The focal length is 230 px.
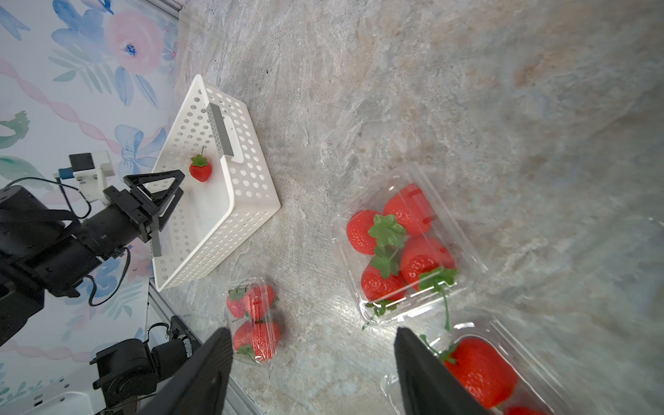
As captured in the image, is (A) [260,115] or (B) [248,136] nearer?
(B) [248,136]

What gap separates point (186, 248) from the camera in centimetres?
47.4

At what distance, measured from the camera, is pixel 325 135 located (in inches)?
11.24

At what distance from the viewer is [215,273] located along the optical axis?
0.44 m

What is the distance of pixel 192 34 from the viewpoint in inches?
21.65

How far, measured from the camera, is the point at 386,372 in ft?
0.75

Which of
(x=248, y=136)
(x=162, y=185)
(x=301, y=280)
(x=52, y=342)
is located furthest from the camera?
(x=52, y=342)

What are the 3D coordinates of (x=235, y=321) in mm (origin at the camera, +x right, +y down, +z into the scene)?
(-116, 151, 332)

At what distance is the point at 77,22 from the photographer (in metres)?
0.52

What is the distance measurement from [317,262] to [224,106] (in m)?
0.25

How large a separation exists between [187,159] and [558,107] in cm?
50.6

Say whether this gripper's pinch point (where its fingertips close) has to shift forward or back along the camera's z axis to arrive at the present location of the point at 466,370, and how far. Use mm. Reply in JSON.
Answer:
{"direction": "forward", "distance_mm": 63}

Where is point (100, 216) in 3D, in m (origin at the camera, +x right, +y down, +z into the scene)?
(-0.303, 0.011, 0.326)

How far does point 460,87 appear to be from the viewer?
19.5 cm

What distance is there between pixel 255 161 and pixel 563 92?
31.0 cm

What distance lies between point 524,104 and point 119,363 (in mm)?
620

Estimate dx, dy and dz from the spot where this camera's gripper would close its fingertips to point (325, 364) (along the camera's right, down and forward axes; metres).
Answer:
(0.010, 0.122, 0.180)

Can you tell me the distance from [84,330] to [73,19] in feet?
2.27

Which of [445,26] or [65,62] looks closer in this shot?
[445,26]

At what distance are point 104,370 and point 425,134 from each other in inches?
22.51

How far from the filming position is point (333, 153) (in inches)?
10.90

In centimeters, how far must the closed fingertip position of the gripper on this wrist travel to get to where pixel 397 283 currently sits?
11.2

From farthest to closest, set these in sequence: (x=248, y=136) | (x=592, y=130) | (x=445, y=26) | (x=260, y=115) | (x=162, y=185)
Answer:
(x=162, y=185), (x=260, y=115), (x=248, y=136), (x=445, y=26), (x=592, y=130)

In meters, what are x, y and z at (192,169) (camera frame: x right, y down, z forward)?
(-0.234, -0.067, 0.437)

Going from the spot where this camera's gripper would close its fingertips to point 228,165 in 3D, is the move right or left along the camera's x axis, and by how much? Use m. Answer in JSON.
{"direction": "left", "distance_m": 0.107}

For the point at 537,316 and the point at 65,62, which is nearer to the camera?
the point at 537,316

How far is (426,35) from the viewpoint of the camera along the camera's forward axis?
21.3 centimetres
